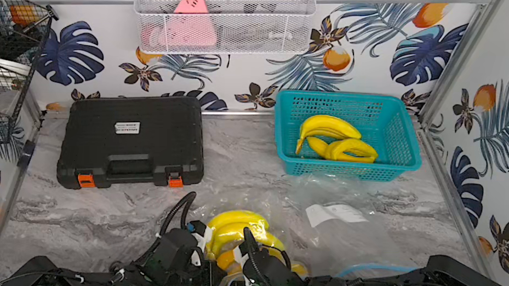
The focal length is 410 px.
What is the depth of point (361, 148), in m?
1.072
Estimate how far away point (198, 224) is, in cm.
85.0
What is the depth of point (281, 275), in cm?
69.1
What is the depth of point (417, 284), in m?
0.509
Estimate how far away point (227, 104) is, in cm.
127.3
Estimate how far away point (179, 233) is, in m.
0.749
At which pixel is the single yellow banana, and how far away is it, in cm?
(348, 149), 105.4 cm
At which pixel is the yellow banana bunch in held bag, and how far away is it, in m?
(324, 125), 1.107 m
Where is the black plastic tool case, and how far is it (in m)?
(136, 142), 1.082 m
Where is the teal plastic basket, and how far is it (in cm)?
(383, 122), 116.9 cm
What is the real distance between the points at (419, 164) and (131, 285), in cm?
75.5
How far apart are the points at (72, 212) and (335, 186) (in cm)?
67.1
